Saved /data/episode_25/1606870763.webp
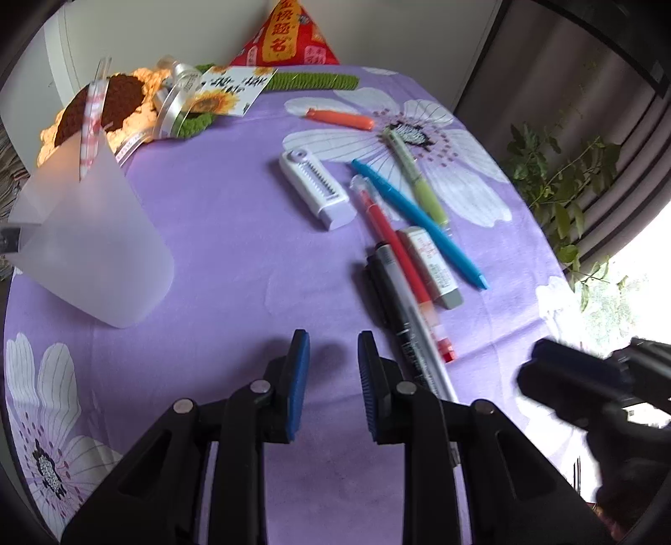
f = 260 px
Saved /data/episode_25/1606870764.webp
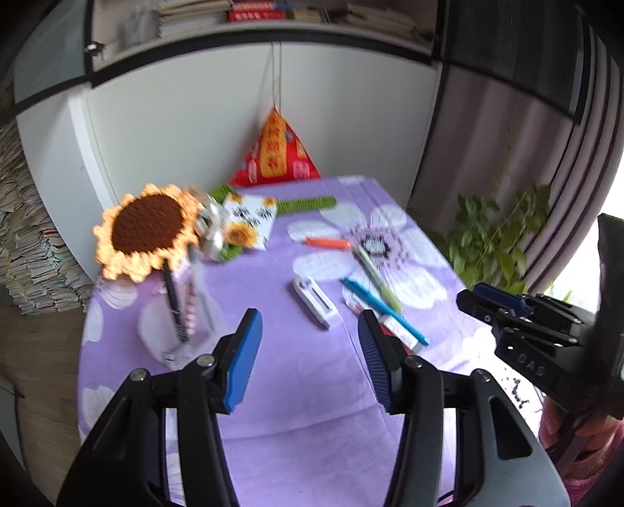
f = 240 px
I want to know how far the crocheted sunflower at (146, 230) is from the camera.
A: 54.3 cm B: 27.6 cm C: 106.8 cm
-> B: 27.6 cm
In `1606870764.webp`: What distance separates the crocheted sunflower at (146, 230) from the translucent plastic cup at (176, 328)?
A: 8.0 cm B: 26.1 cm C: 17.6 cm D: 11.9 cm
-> C: 17.6 cm
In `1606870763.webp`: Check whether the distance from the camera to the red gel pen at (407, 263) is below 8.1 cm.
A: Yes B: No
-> B: No
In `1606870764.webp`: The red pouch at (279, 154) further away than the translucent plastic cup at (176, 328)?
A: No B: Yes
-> B: Yes
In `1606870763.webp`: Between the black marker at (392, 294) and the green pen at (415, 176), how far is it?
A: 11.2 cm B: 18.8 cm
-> A: 11.2 cm
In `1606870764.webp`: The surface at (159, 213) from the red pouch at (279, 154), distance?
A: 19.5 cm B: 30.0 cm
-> B: 30.0 cm
